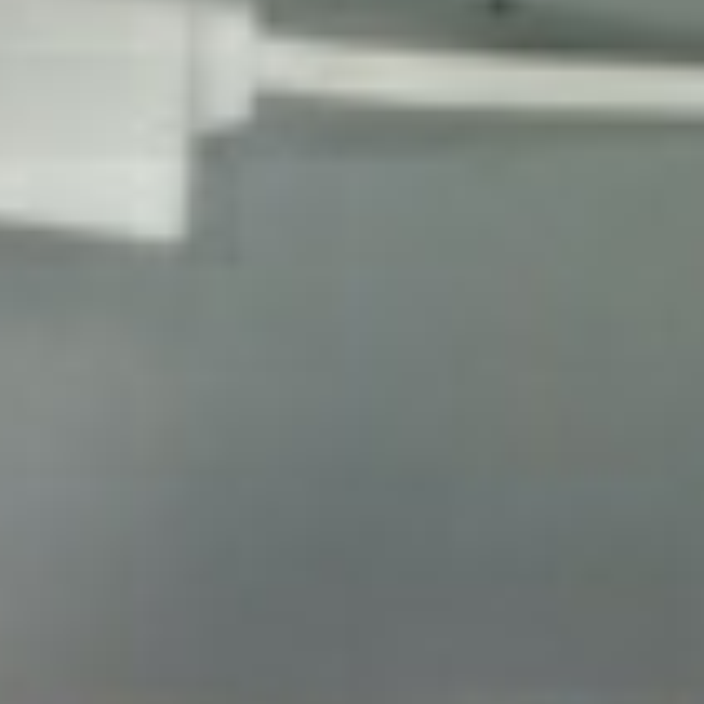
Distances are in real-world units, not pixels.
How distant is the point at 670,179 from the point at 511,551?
64 millimetres

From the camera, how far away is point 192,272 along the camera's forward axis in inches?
10.98

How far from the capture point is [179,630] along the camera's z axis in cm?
30.6

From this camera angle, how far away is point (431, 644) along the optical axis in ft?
1.03

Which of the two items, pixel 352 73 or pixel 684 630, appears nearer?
pixel 352 73

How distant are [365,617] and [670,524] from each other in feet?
0.16

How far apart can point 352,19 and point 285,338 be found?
48 millimetres

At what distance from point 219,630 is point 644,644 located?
0.07 metres

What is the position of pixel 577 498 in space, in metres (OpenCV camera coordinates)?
(0.034, 0.022, 0.303)

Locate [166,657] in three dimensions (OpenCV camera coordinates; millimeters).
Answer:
(-27, 46, 308)

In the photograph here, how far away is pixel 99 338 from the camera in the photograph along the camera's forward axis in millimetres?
282

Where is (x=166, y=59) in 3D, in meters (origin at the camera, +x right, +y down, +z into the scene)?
(-0.022, -0.034, 0.237)

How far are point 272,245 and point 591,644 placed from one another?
3.42 inches

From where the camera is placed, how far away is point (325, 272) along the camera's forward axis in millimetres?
281

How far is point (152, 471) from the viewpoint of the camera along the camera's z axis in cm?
29.2

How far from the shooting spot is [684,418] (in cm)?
29.9

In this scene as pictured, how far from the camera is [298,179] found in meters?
0.28

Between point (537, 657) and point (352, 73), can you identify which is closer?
point (352, 73)

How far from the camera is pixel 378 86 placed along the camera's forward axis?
0.26 metres

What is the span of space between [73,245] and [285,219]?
1.12 inches
